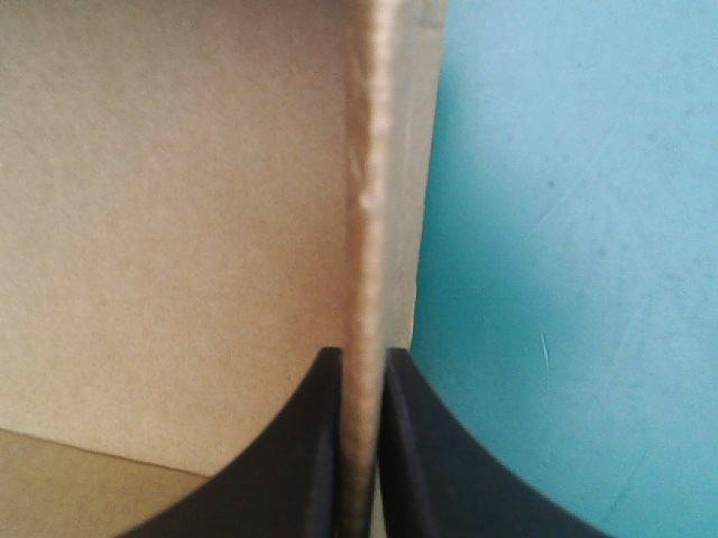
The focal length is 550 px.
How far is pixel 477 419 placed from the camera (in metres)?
0.196

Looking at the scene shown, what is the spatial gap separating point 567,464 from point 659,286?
0.068 m

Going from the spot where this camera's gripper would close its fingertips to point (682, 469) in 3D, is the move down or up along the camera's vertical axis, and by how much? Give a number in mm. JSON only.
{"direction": "down", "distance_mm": 42}

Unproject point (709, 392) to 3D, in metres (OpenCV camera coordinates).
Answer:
(0.112, 0.048, 0.179)

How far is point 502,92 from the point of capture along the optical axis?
0.613 feet

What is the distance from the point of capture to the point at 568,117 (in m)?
0.183

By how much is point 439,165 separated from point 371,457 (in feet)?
0.382

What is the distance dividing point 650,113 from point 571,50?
0.032m

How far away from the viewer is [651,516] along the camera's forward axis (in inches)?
7.30

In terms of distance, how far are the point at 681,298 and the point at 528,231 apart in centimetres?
5.1

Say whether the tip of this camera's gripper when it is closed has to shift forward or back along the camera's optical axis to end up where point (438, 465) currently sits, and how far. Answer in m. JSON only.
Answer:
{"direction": "back", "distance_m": 0.046}

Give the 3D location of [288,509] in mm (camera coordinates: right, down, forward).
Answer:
(-8, 30, 64)

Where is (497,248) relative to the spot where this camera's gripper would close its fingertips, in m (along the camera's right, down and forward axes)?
(0.047, -0.030, 0.068)

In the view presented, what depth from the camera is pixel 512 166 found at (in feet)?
0.615

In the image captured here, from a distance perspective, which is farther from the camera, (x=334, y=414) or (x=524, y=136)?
(x=524, y=136)

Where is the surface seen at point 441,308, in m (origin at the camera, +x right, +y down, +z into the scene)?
(0.030, 0.023, 0.196)

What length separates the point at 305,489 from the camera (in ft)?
0.226

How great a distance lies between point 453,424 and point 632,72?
142 millimetres

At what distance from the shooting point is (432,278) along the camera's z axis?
0.196 m

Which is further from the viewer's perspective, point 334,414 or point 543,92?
point 543,92

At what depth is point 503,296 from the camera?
191mm

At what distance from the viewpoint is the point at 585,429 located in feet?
0.618

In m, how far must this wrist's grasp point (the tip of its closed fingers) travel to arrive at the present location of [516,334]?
0.087

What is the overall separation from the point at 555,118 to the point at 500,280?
57mm

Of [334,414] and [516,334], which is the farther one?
[516,334]
